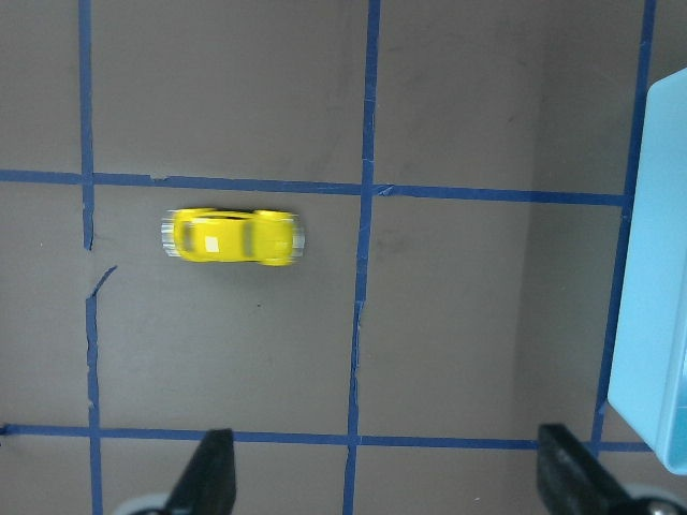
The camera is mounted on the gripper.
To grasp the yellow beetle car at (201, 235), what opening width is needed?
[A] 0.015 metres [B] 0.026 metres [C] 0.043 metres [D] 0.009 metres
C
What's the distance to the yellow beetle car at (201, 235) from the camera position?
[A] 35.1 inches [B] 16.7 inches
B
